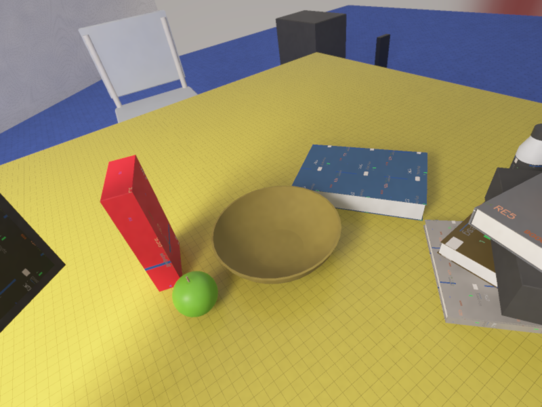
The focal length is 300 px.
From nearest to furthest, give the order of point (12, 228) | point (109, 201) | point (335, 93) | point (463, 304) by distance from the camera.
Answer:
1. point (12, 228)
2. point (109, 201)
3. point (463, 304)
4. point (335, 93)

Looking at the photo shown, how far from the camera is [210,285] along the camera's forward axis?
1.333 ft

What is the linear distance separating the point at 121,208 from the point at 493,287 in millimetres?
468

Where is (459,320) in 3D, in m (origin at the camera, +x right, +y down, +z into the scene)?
(0.224, 0.139, 0.363)

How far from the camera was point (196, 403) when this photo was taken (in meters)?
0.342

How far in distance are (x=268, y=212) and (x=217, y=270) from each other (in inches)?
5.25

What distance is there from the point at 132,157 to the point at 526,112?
0.846 meters

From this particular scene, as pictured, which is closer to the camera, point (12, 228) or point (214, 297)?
point (12, 228)

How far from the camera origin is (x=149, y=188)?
1.438 ft

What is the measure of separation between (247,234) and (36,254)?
285 millimetres

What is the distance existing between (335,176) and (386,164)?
100 millimetres

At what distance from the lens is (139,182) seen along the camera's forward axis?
0.393 m

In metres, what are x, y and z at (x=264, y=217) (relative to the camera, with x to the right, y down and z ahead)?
(-0.011, 0.025, 0.537)

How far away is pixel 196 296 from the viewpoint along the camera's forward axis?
0.391 m

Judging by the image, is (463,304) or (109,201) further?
(463,304)

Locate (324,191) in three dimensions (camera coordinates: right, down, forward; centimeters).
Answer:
(9.3, -2.1, 53.4)

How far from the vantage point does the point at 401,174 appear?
0.541 m

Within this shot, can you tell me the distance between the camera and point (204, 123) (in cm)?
89.9

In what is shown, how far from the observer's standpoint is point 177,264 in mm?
467

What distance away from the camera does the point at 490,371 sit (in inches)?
12.87

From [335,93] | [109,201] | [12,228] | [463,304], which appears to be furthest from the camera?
[335,93]

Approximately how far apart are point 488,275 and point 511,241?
0.082m
